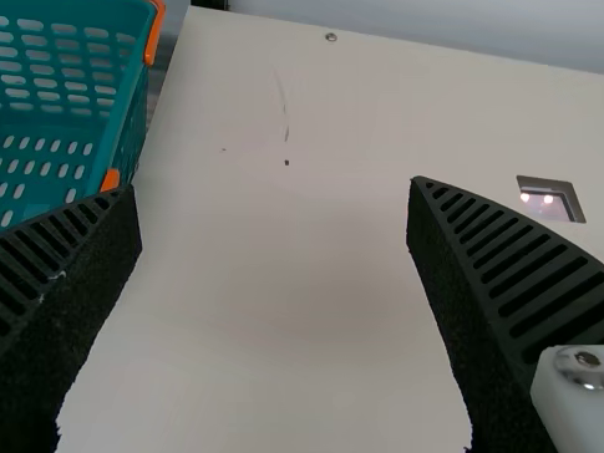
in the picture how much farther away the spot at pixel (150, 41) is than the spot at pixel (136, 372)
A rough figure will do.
About 9 centimetres.
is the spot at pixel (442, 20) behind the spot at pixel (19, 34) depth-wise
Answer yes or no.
Yes.
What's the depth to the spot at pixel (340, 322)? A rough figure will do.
About 37 centimetres.
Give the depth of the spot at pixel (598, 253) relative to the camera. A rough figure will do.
About 44 centimetres.
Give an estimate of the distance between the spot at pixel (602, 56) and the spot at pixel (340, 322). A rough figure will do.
About 56 centimetres.
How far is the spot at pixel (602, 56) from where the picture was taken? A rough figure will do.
About 64 centimetres.
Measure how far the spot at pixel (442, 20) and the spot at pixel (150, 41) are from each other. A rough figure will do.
About 39 centimetres.
